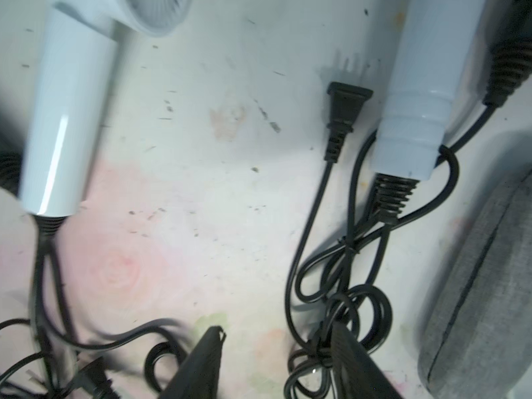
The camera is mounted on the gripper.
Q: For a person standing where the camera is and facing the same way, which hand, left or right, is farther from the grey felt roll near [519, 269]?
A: left
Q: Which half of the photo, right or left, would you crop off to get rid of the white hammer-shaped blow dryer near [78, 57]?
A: left
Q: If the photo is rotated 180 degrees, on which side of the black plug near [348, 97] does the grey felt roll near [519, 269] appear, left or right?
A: left
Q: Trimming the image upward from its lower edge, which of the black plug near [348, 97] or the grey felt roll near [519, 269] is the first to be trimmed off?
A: the grey felt roll
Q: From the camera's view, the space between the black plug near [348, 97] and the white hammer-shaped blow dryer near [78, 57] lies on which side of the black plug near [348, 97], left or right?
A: left
